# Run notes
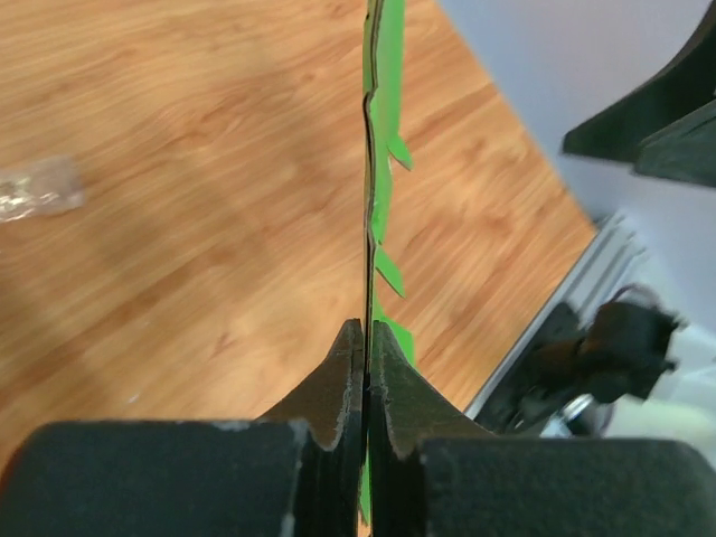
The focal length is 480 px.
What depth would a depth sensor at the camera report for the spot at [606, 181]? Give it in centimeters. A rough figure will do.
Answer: 70 centimetres
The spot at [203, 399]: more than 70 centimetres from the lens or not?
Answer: no
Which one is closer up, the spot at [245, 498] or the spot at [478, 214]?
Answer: the spot at [245, 498]
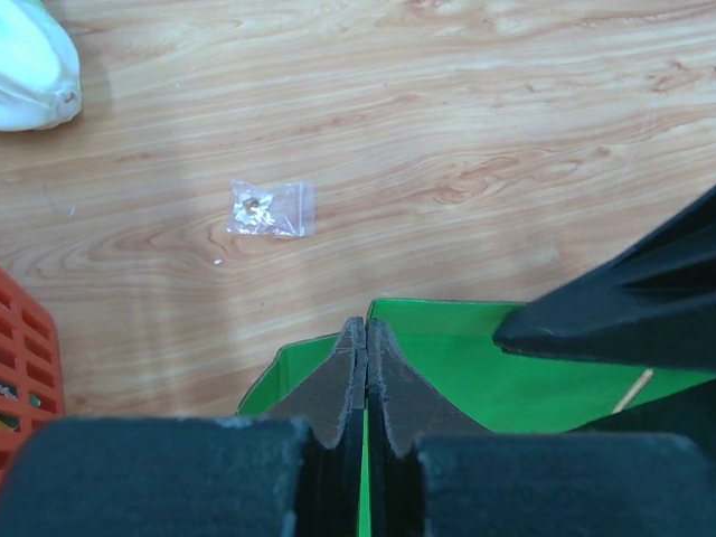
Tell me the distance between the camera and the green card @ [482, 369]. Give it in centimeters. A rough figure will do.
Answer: 17 centimetres
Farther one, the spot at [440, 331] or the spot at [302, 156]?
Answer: the spot at [302, 156]
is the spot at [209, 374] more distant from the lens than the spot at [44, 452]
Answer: yes
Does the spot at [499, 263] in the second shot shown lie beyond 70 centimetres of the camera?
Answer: no
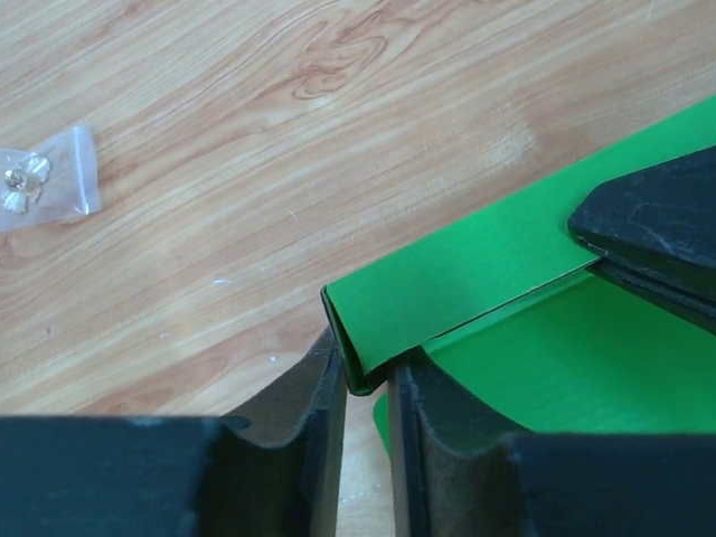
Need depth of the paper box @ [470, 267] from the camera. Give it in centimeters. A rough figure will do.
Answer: 11 centimetres
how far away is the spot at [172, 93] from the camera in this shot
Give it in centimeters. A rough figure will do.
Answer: 22 centimetres
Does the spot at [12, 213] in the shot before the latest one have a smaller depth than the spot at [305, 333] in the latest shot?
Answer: no
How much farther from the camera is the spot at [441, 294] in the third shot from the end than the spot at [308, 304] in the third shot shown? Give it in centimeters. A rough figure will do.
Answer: 32 centimetres
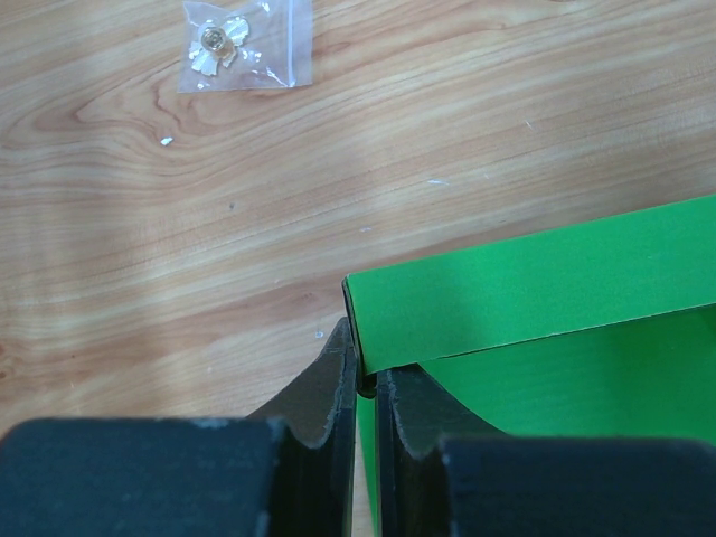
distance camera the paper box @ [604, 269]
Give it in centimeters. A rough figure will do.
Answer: 10 centimetres
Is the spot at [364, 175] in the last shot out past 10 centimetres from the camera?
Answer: yes
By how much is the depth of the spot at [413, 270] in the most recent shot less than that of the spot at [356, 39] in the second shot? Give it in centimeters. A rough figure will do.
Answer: 31 centimetres
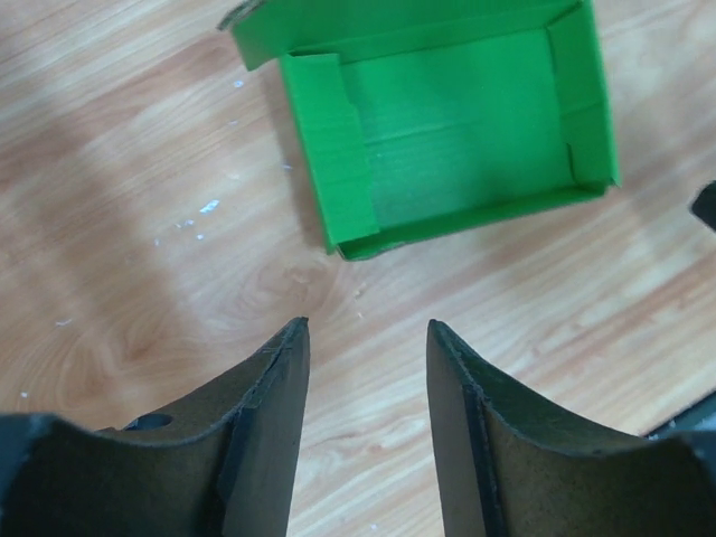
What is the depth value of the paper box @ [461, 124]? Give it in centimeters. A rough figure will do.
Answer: 22 centimetres
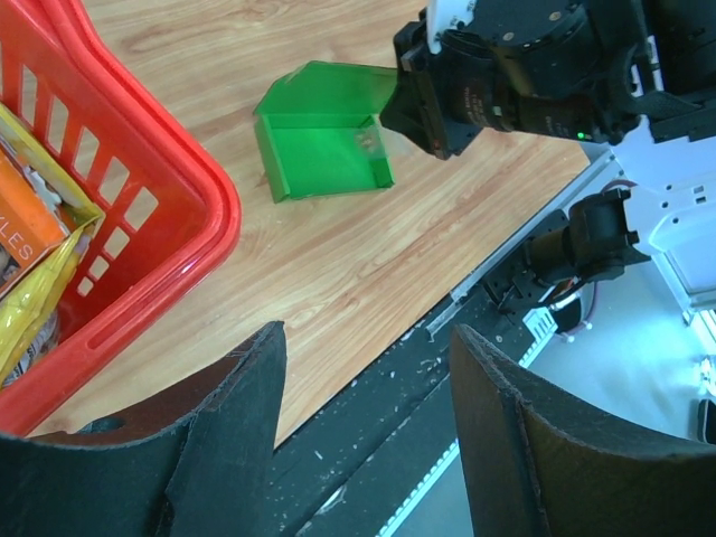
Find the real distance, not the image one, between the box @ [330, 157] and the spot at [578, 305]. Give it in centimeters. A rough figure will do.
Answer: 39 centimetres
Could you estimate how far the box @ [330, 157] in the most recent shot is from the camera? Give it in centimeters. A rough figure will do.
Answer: 50 centimetres
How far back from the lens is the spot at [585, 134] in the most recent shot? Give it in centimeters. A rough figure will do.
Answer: 28 centimetres
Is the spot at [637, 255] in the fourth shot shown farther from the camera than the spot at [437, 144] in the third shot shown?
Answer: no
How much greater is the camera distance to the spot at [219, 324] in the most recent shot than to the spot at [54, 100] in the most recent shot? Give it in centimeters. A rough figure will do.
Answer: 21 centimetres
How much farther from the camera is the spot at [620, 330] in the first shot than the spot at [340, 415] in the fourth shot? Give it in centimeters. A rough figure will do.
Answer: 35 centimetres
